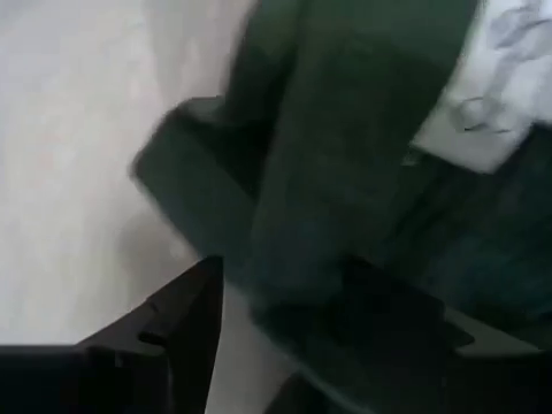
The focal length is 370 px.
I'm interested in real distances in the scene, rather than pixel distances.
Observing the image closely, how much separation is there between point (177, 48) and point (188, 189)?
0.197 meters

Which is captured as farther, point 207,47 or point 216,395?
point 207,47

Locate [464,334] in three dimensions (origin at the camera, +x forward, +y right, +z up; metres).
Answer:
(0.065, 0.031, -0.021)

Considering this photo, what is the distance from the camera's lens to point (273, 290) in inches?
3.95

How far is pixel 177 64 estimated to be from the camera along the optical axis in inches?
10.35

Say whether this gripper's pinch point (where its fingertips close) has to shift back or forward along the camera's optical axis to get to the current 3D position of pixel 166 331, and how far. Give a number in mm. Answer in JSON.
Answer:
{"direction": "back", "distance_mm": 48}

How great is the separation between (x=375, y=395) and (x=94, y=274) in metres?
0.132

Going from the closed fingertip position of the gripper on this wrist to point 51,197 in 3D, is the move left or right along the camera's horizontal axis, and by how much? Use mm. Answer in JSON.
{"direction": "left", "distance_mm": 111}

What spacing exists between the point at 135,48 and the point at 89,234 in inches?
5.81

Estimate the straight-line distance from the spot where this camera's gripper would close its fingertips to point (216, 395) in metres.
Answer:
0.088

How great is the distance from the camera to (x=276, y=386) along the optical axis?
0.583 feet

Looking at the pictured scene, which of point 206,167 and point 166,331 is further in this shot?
point 206,167

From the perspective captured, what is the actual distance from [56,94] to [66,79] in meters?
0.014

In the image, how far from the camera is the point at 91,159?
193mm

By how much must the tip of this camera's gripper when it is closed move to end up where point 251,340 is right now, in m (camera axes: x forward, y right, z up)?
(0.074, -0.014, -0.047)

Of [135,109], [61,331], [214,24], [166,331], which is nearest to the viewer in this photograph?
[166,331]

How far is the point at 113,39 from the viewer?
0.248 meters

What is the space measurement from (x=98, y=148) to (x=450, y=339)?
193 millimetres

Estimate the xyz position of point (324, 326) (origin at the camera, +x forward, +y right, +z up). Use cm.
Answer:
(9.9, 1.3, -3.1)

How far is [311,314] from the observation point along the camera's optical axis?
10.1cm

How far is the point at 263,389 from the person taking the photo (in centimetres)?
17.4

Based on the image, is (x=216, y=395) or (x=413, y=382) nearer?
(x=413, y=382)

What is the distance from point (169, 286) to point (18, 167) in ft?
0.471

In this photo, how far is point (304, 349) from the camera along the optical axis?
0.097 m

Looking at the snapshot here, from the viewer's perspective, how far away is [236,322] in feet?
0.603

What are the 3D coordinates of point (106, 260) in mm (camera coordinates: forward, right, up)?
(170, -80, -25)

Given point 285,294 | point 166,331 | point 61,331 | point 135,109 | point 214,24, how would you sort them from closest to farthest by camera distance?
point 166,331
point 285,294
point 61,331
point 135,109
point 214,24
